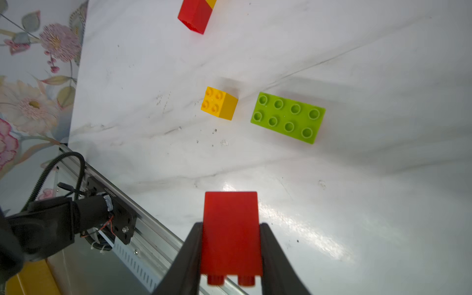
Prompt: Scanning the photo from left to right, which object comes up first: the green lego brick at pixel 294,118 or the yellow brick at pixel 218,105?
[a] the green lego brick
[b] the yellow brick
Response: b

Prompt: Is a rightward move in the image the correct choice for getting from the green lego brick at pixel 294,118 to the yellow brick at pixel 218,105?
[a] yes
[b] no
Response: b

